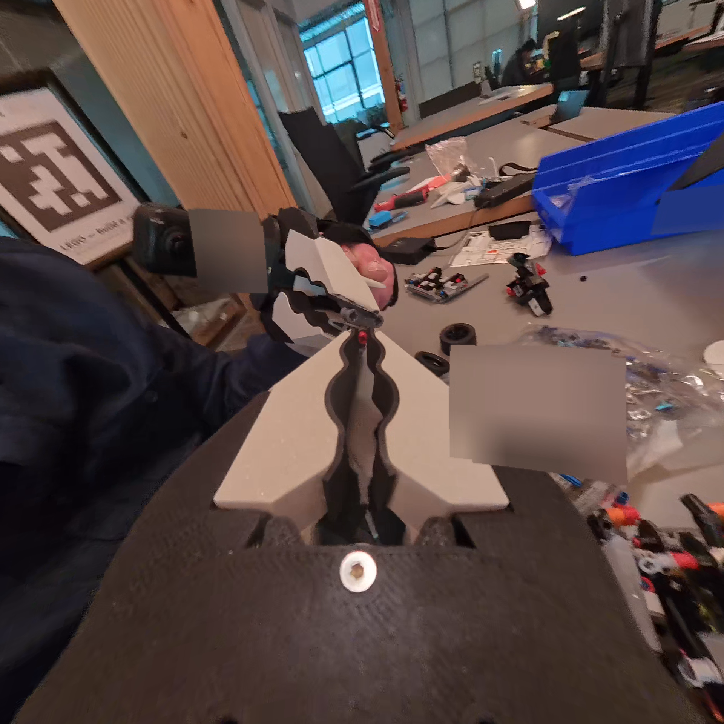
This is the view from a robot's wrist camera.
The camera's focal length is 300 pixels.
Input: The surface at (x=34, y=385) and the blue bin near (x=626, y=188): which one is nearer to the camera?
Output: The surface at (x=34, y=385)
Input: The surface at (x=615, y=105) and the surface at (x=194, y=372): which one is nearer to the camera?
Output: The surface at (x=194, y=372)
Input: The surface at (x=717, y=292) and the surface at (x=152, y=280): which one is nearer to the camera?
Output: The surface at (x=717, y=292)
Input: How far into the scene is the surface at (x=686, y=108), counting from the camera?
Output: About 2.22 m
Input: Can you tell how far the surface at (x=220, y=344) is from the camera?
Output: About 2.35 m
